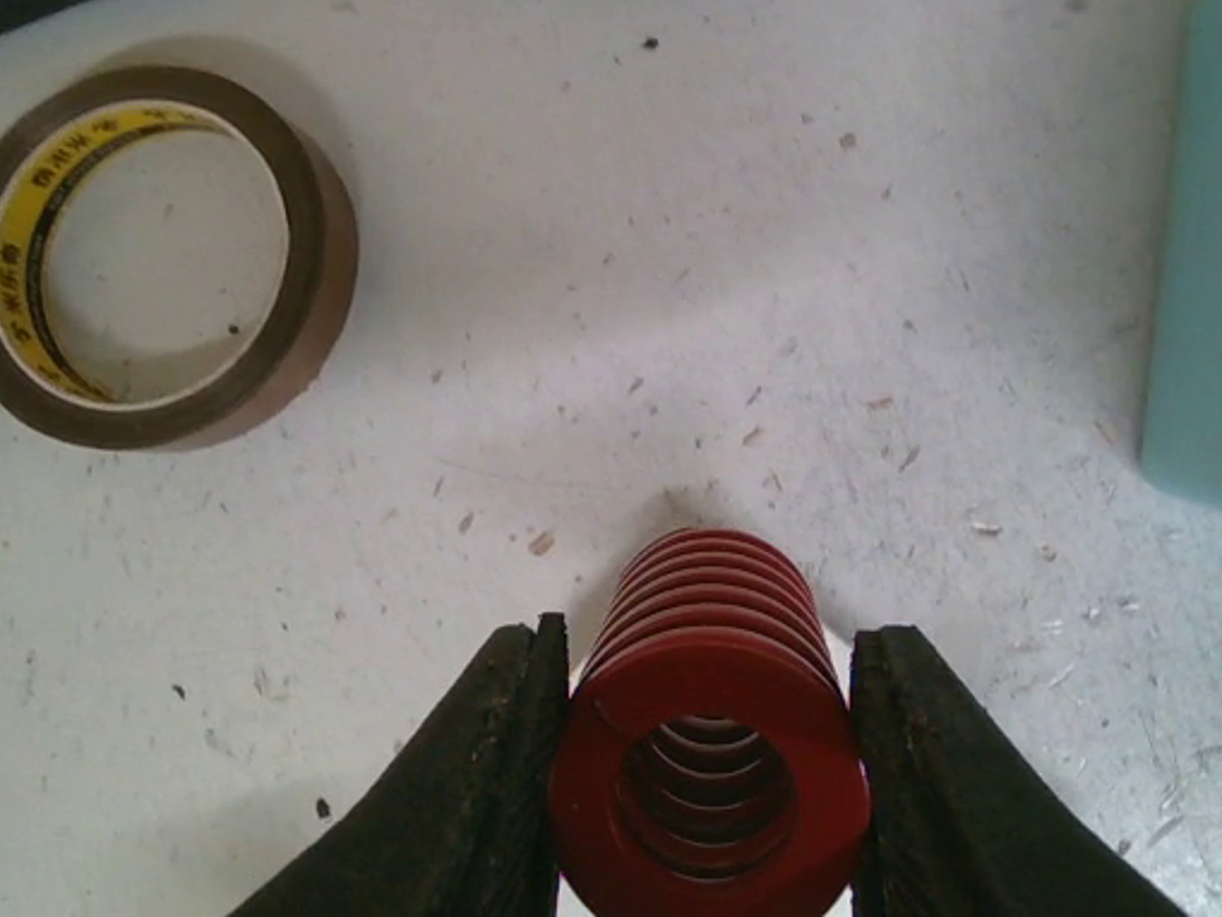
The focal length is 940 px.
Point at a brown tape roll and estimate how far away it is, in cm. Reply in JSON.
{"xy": [116, 111], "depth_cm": 24.0}
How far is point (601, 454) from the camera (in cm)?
23.7
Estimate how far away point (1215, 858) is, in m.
0.215
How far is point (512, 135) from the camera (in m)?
0.250
